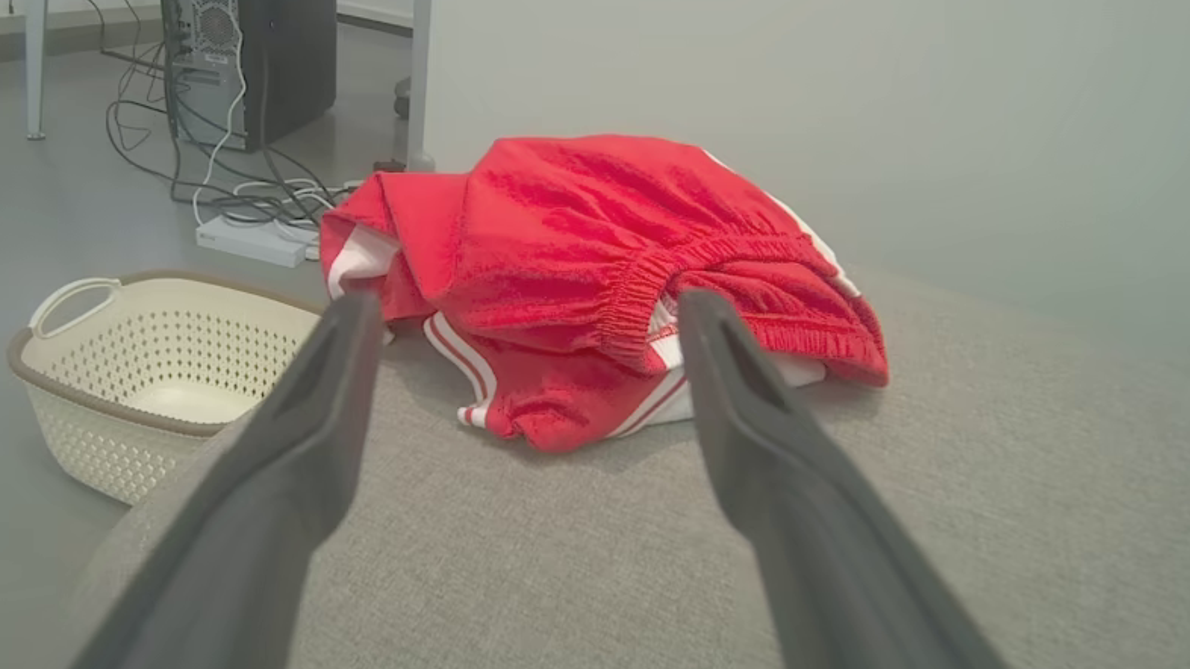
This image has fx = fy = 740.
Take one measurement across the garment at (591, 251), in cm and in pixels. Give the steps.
True span ≈ 14.6 cm
Edge pixels: (569, 138), (629, 435)
Span in pixels = √((629 − 569)² + (435 − 138)²) = 303 px
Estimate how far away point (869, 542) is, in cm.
6.6
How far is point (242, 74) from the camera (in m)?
1.466
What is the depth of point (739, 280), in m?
0.321
